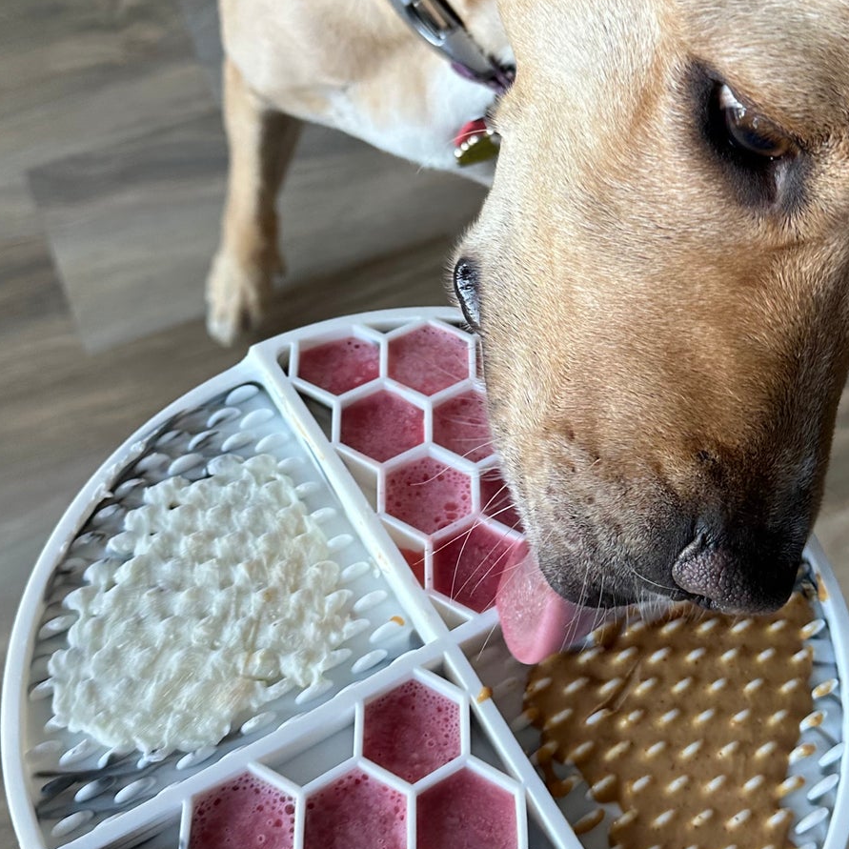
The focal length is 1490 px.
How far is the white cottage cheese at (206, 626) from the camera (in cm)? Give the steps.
Endpoints: (52, 721), (328, 548)
Real size ≈ 8.3 cm
Apparent size = √((328 − 52)² + (721 − 548)²) = 326 px
Distance from the camera = focal length × real size / apparent size = 1490 × 8.3 / 326 = 37.9 cm
